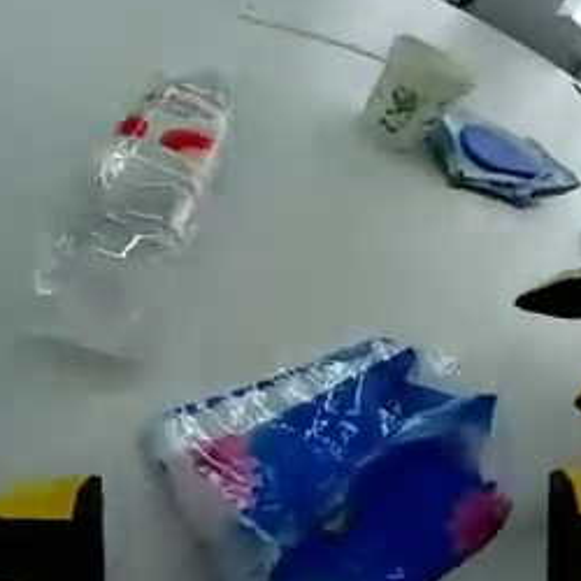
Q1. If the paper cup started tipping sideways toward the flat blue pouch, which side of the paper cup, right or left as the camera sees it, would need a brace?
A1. Right.

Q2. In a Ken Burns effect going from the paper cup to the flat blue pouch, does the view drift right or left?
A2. Right.

